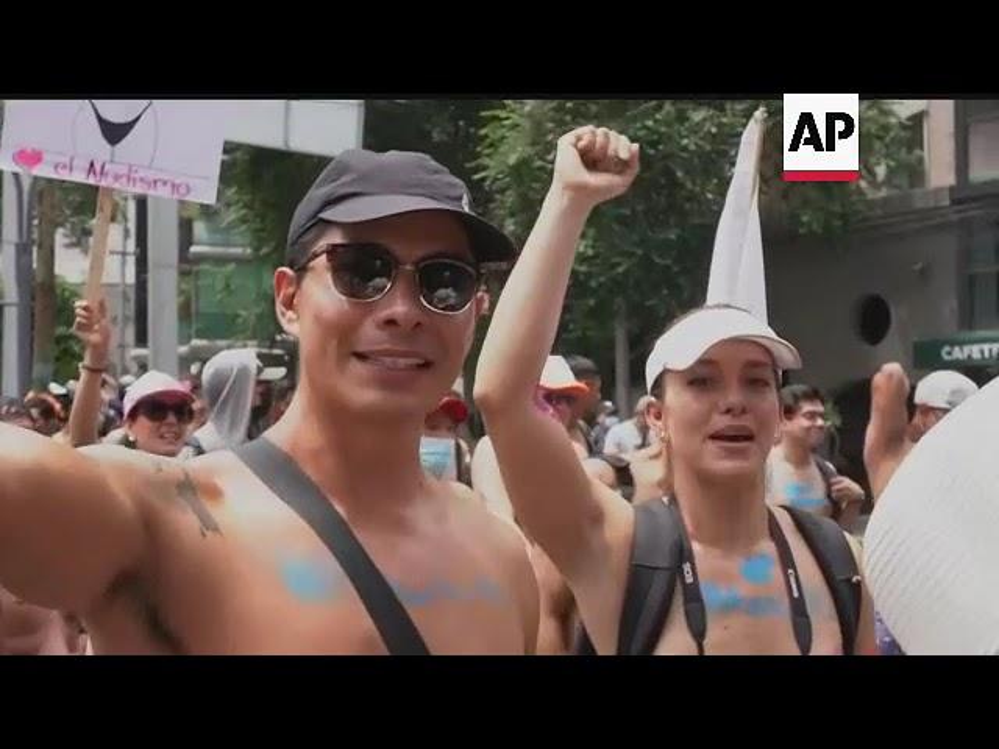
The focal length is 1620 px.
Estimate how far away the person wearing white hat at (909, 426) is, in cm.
302.9
